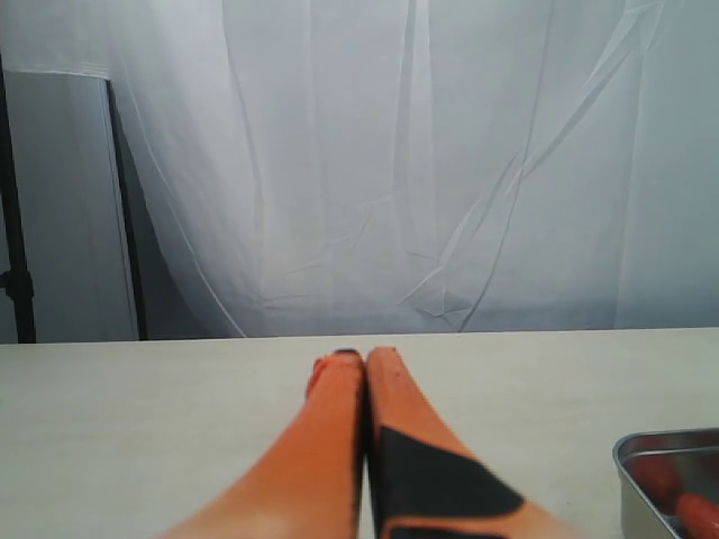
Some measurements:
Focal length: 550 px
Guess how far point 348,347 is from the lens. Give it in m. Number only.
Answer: 0.691
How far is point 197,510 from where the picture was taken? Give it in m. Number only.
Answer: 0.428
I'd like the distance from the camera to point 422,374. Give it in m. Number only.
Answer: 0.619
